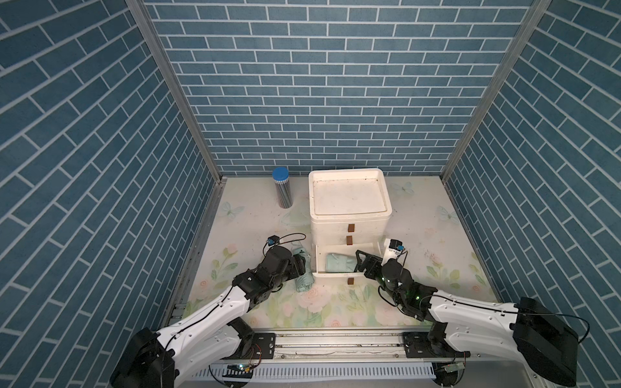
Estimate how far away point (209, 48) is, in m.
0.81
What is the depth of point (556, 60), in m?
0.68
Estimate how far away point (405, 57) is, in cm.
83.1
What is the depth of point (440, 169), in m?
1.26
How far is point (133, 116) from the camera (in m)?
0.71
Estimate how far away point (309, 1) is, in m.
0.72
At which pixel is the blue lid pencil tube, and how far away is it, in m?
(280, 175), 0.961 m
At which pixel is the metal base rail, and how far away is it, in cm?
(292, 346), 76.7 cm
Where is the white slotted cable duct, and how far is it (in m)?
(399, 371), 0.716 m
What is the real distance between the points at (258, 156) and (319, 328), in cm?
81.0
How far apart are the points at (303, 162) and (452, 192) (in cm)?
78.0
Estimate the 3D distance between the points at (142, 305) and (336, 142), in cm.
94.0
